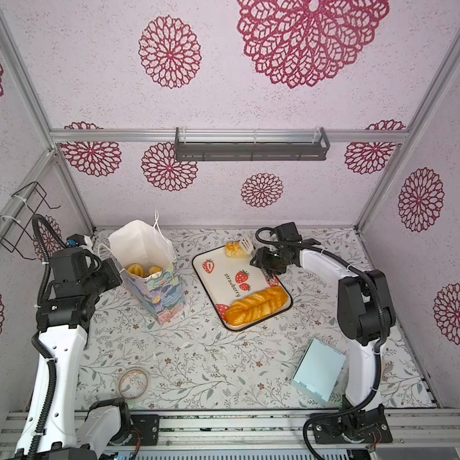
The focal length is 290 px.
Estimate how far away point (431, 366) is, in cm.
89.5
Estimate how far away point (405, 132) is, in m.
0.945
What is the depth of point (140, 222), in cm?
88.5
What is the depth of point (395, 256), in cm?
108.6
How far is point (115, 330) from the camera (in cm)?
94.9
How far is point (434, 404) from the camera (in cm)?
81.4
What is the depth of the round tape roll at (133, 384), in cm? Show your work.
Edges: (118, 384), (148, 384)
Actual size ≈ 8.7 cm
Apparent size = 148 - 118 = 30 px
Distance = focal length × actual size / apparent size = 290 × 8.7 / 30 = 84.1 cm
